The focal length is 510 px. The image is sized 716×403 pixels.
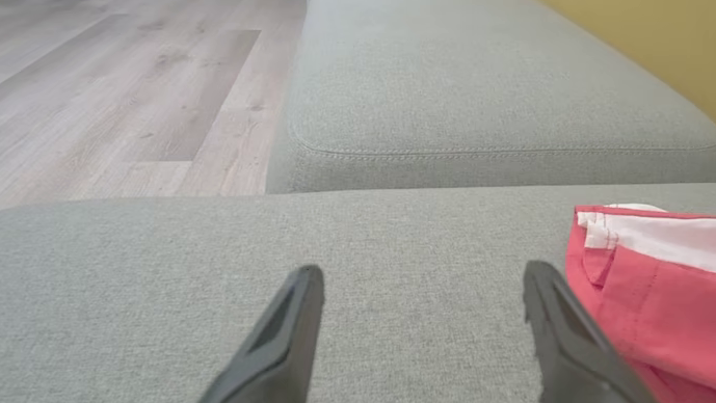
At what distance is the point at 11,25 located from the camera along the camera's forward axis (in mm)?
2394

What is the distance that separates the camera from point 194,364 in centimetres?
24.5

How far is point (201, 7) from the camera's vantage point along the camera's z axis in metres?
2.69

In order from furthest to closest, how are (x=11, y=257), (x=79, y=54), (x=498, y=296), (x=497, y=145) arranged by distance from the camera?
1. (x=79, y=54)
2. (x=497, y=145)
3. (x=11, y=257)
4. (x=498, y=296)

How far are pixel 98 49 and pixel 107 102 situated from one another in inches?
23.52

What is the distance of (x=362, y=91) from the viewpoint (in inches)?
24.49

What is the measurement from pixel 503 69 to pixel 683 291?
50.9 cm

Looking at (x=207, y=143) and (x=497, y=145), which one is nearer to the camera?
(x=497, y=145)

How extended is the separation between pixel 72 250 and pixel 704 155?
2.063 feet

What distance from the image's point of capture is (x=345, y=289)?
284mm

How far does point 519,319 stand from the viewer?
25.4cm

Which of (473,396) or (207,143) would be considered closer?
(473,396)

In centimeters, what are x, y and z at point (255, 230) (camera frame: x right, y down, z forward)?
(-6.8, 2.0, 35.2)

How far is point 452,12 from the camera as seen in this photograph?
0.93 metres

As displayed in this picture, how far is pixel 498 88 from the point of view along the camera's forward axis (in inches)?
24.29

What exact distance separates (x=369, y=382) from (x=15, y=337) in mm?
186

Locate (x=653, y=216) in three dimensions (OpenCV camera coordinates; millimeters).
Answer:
(178, 8, 287)

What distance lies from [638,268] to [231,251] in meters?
0.23

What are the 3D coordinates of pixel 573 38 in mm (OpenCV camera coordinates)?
(356, -271, 819)

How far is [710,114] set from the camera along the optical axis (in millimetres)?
658

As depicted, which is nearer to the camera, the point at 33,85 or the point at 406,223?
the point at 406,223

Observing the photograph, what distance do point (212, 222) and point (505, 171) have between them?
0.32 metres

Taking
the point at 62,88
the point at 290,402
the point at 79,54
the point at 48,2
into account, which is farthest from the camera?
the point at 48,2
